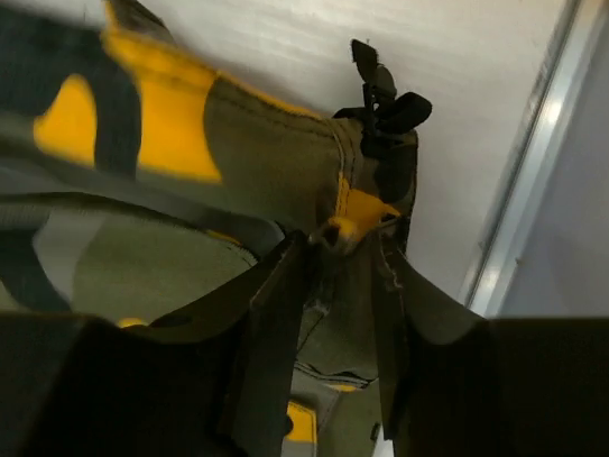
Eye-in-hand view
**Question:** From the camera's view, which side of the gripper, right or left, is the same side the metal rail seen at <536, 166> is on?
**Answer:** Right

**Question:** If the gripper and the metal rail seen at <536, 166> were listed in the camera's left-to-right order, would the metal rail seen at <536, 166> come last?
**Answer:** Yes

